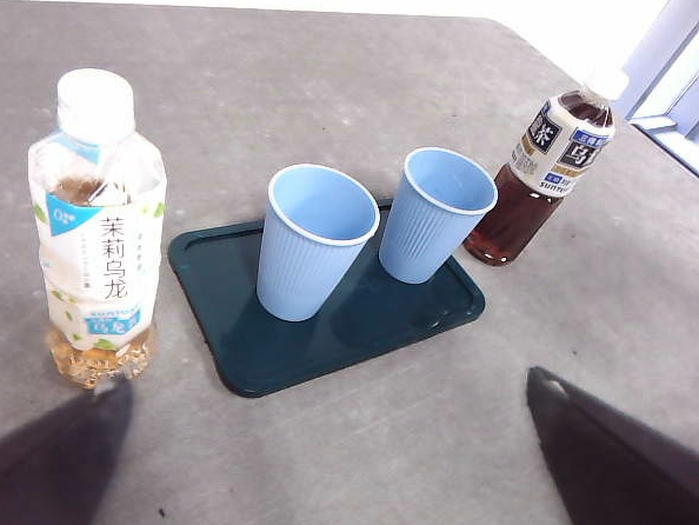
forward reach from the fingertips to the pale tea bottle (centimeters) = 13.6
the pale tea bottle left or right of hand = left
